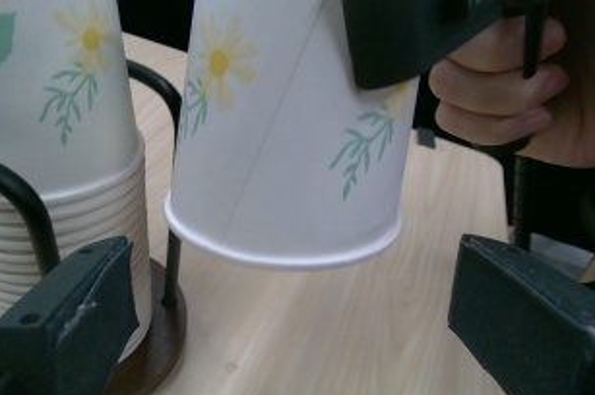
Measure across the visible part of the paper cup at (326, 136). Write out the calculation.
Real size ~ 5.6 cm
Edge pixels: (181, 119), (406, 146)
Size in pixels = sqrt((406 - 181)**2 + (146 - 119)**2) = 227 px
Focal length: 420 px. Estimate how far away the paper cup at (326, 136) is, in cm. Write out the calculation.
Depth = focal length * real size / size in pixels = 420 * 5.6 / 227 = 10.4 cm
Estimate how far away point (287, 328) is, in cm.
24.4
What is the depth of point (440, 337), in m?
0.258
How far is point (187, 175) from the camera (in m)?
0.107
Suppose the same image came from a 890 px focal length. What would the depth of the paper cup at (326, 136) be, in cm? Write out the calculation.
Depth = focal length * real size / size in pixels = 890 * 5.6 / 227 = 22.0 cm
